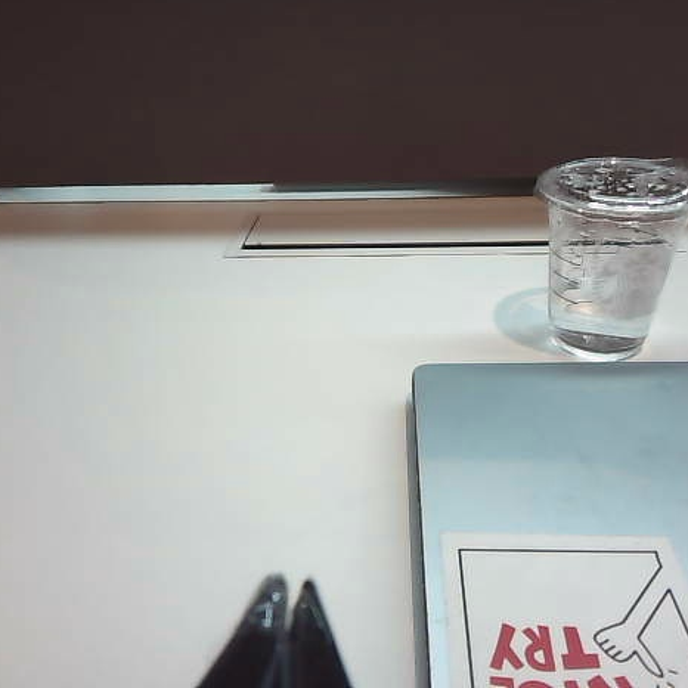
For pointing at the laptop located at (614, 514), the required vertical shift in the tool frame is down.
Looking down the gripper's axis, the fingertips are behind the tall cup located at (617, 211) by 0.289 metres.
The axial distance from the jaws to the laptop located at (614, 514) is 0.151 metres.
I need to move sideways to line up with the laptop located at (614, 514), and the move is 0.118 metres to the right.
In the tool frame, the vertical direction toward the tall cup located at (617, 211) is down.
